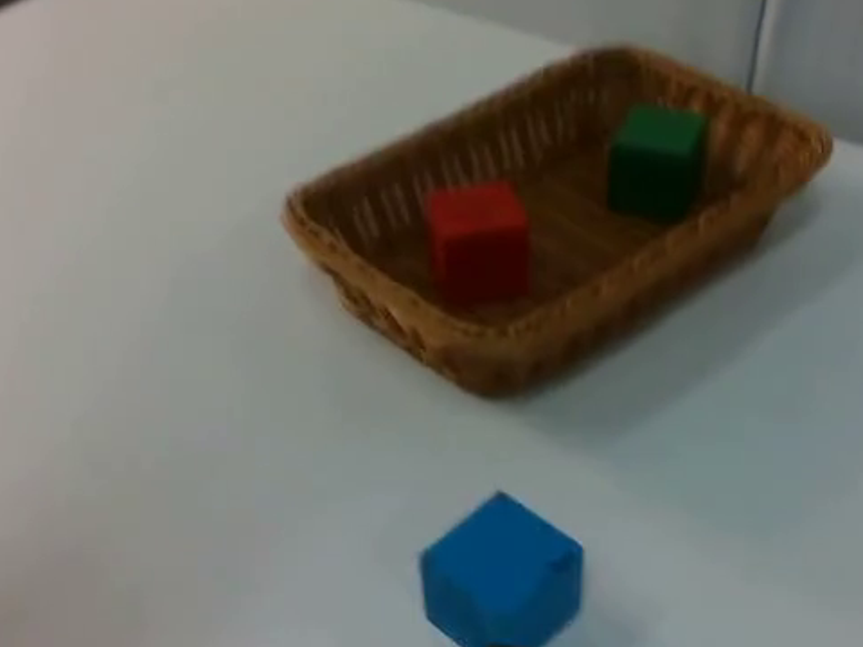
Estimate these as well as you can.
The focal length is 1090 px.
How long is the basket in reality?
28.5 cm.
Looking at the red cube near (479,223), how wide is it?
5.3 cm.
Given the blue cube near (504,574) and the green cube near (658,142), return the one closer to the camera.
The blue cube.
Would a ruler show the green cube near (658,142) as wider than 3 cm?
Yes.
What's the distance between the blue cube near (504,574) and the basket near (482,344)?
12.6 cm.
